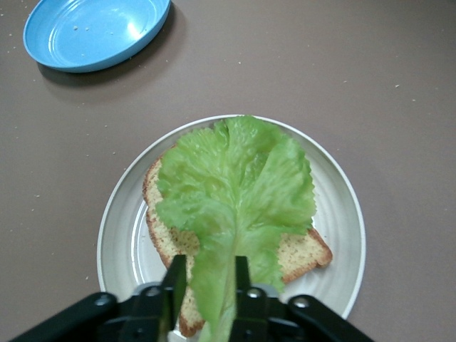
The off-center distance of the bread from the gripper centerline is 6cm right.
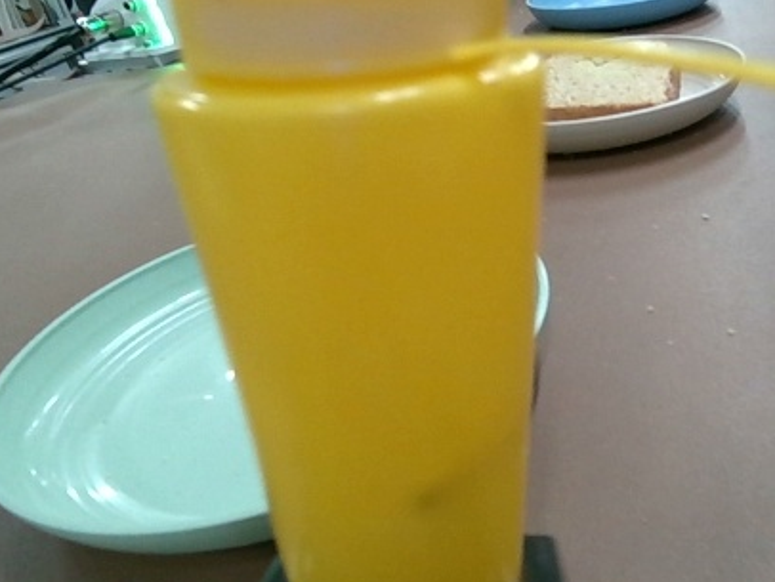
The off-center distance of the mint-green plate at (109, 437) from the gripper centerline is 11cm left.
